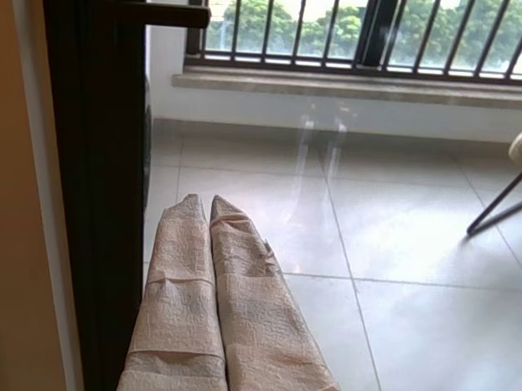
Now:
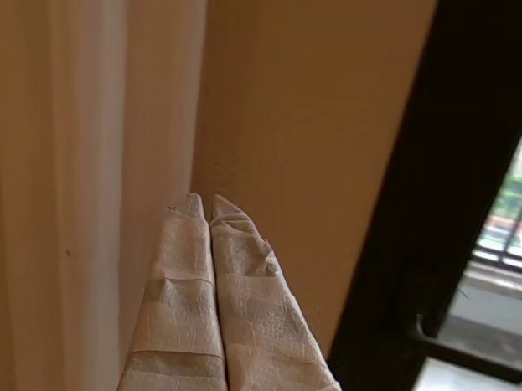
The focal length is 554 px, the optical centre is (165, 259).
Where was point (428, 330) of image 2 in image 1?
[118, 11]
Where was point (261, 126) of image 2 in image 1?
out of view
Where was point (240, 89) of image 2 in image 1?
out of view
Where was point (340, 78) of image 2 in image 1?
out of view
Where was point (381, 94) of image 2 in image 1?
out of view
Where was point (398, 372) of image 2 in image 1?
[113, 76]
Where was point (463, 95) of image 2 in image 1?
out of view
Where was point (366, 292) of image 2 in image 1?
out of view
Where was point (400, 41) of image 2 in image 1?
out of view
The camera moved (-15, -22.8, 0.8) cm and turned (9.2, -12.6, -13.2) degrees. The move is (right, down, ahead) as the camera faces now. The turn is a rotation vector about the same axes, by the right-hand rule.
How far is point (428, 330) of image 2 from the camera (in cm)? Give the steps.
Match in image 1: (118, 11)
Lens distortion: small
Corrected for the turn = (118, 11) rotated by (-9.2, 12.6, 13.2) degrees = (285, 118)
Parallax in y = 118 − 330 = -212 px
Pixels from centre = 118 − 259 = -141 px
Depth = (focal length × move down − pixels from centre × move ahead) ÷ parallax = (554 × (-22.8) − (-141) × 0.8) ÷ (-212) = (-12631.2 − (-112.8)) ÷ (-212) = -12518.4 ÷ (-212) = 59.0 cm
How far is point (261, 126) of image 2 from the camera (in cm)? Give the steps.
Match in image 1: out of view, so can't triangulate
Depth by eye ≈ 48.9 cm
